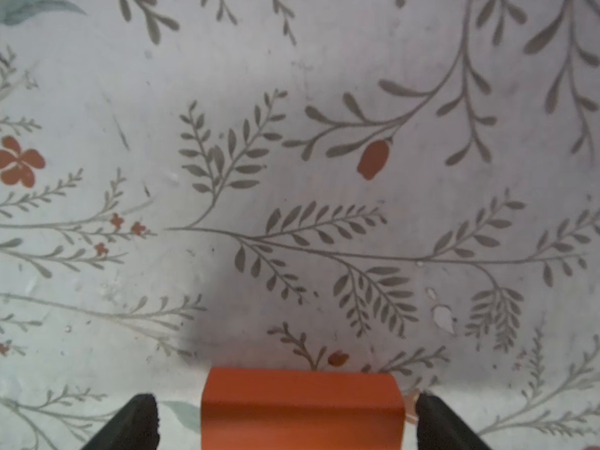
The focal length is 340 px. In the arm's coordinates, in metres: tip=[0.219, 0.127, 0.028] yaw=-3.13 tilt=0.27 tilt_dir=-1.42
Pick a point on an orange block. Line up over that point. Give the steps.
Orange block: at (292, 429)
Going straight down, the gripper lands at: (284, 404)
Offset right in the picture ≈ 0.002 m
Offset up in the picture ≈ -0.006 m
Picture right, in the arm's axes = (cos(yaw), sin(yaw)) = (cos(-3.13), sin(-3.13)) = (-1.000, -0.012)
Picture up, in the arm's axes = (-sin(yaw), cos(yaw)) = (0.012, -1.000)
Move = offset right · picture right + offset up · picture up = 0.002 · (-1.000, -0.012) + (-0.006) · (0.012, -1.000) = (-0.002, 0.006) m
Target = tip + move = (0.219, 0.127) + (-0.002, 0.006) = (0.217, 0.133) m
Distance to move = √((-0.002)² + 0.006²) = 0.006 m
Lined up already (within 0.02 m)? 0.006 < 0.02, so yes
